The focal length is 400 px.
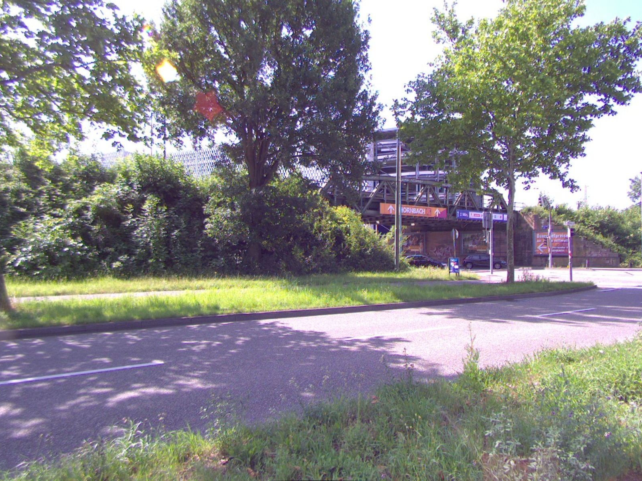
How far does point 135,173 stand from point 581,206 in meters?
50.0

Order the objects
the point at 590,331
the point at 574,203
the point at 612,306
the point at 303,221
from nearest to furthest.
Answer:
the point at 590,331 < the point at 612,306 < the point at 303,221 < the point at 574,203

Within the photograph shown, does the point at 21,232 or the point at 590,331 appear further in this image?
the point at 21,232

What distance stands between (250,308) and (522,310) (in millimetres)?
7065

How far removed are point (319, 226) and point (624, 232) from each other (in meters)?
40.2

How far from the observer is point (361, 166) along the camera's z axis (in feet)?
71.3

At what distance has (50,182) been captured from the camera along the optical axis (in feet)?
72.3

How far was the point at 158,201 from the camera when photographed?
76.3 feet

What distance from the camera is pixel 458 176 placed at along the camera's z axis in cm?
1972

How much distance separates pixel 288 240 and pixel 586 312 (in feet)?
52.5

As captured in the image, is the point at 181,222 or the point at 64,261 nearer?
the point at 64,261

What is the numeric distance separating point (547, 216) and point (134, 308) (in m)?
49.6

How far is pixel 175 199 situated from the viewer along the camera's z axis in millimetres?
24442

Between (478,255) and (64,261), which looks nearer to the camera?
(64,261)

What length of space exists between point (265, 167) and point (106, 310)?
14.9 metres

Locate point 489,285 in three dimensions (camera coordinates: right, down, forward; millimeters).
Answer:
(6512, 1698, 15288)

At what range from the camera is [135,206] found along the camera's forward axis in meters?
22.6

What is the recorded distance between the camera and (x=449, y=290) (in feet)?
45.6

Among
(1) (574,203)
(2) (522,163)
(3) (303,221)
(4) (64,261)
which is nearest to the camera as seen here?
(4) (64,261)

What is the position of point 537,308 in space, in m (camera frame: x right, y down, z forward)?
(5.92, 1.78, 10.81)

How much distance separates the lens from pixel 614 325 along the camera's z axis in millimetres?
8154

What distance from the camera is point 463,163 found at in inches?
770

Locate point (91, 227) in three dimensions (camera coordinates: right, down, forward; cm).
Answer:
(-1173, -62, 2021)
